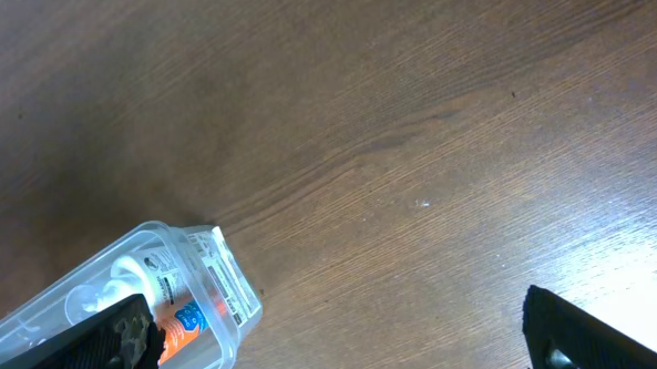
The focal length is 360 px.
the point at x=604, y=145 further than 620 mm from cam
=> No.
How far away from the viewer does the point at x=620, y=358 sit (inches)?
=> 2.5
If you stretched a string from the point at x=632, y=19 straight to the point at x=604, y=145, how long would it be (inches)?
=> 4.2
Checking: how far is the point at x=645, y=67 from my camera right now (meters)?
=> 0.301
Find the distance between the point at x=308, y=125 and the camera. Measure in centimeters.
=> 35.4
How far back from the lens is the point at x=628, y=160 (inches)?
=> 12.0
